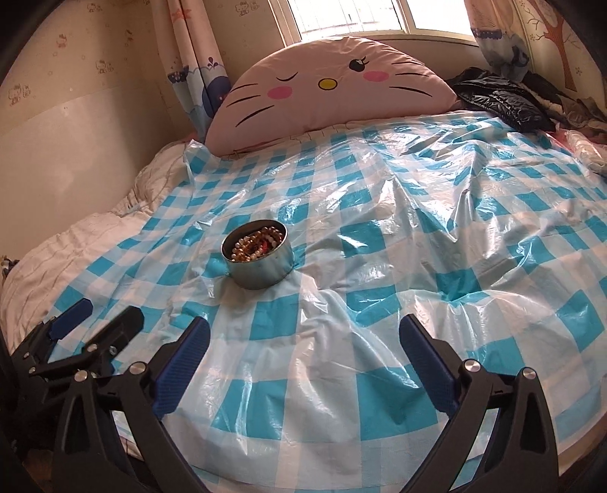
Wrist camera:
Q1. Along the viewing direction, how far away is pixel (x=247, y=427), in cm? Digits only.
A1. 13.9

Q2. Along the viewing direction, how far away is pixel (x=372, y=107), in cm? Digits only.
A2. 73.7

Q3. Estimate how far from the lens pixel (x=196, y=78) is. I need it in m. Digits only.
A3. 0.737

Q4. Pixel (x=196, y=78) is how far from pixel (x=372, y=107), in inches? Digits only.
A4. 30.6

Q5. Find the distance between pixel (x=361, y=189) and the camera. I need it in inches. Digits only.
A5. 16.0

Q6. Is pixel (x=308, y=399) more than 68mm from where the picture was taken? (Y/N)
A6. Y.

